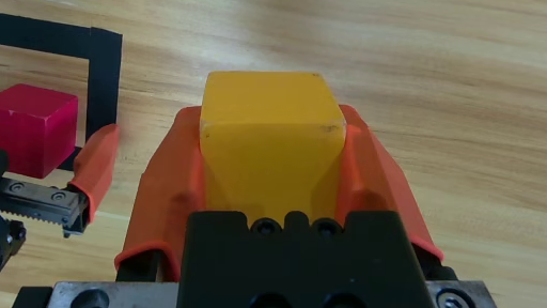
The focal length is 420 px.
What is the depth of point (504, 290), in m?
0.298
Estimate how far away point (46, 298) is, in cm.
7.9
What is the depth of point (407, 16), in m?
0.240
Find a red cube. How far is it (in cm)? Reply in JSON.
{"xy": [29, 122], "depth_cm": 23.0}
